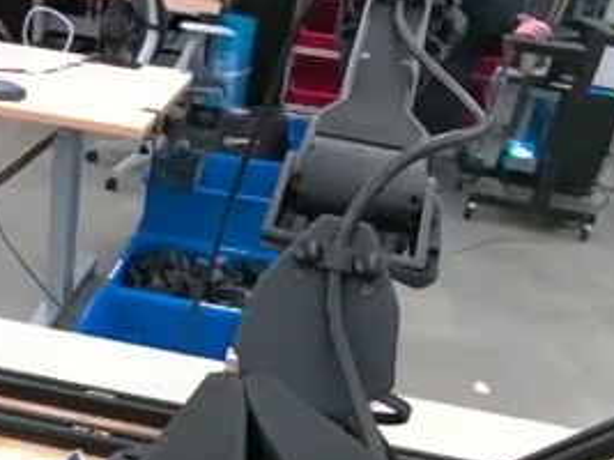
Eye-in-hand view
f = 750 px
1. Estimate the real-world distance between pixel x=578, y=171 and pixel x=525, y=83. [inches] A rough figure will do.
20 inches
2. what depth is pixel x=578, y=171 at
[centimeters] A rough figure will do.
401 centimeters
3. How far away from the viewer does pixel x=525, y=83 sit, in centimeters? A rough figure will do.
403 centimeters
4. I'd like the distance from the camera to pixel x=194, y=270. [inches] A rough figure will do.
97 inches
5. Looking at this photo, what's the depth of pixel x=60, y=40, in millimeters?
2708 millimeters
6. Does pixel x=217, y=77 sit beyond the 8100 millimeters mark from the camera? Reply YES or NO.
NO
